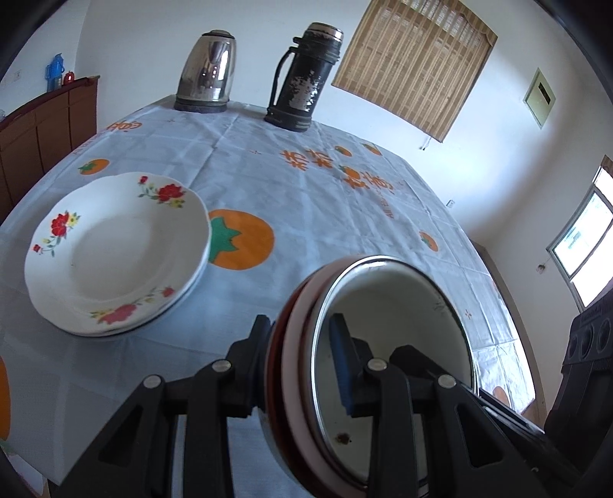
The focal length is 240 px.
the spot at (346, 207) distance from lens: 14.6 inches
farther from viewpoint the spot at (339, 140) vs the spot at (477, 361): the spot at (339, 140)
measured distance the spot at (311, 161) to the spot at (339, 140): 11.5 inches
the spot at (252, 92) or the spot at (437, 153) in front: the spot at (252, 92)
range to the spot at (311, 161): 17.9 inches
